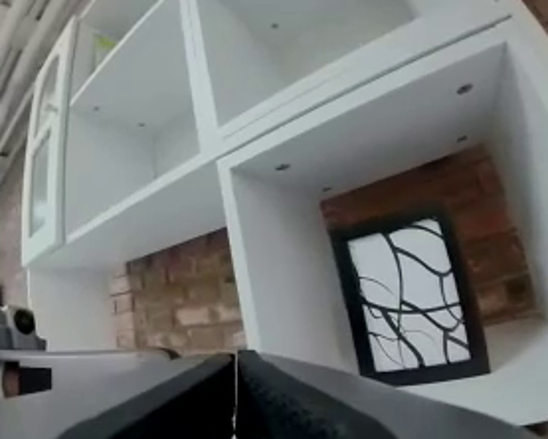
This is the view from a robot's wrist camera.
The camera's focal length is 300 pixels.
Which is closer to where the photo was taken from, point x=499, y=123 or point x=390, y=60?
Answer: Point x=390, y=60
Does point x=78, y=311 lie beyond 42 cm of the camera?
Answer: Yes
From where the camera stands, is point x=86, y=260 or point x=450, y=248 closer?
Answer: Point x=450, y=248
Camera-to-point x=456, y=99 range?
Answer: 24.0 cm
